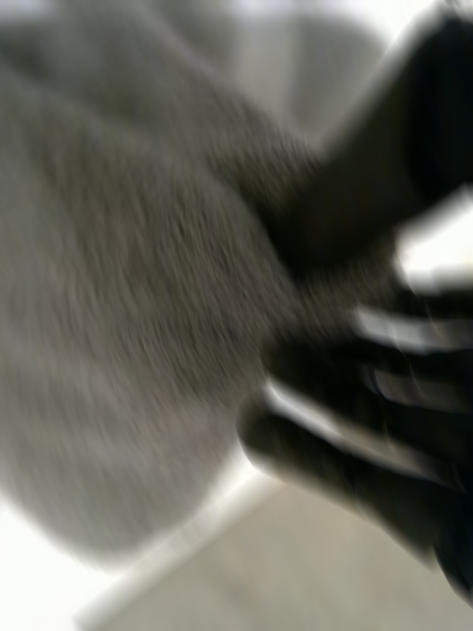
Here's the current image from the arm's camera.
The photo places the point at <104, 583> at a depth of five hundred nineteen millimetres.
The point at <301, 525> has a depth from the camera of six hundred fifty-nine millimetres.
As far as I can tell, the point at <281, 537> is six hundred forty-two millimetres from the camera.
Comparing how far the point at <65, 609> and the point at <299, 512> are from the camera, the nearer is the point at <65, 609>.
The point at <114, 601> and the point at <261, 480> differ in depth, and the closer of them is the point at <114, 601>.
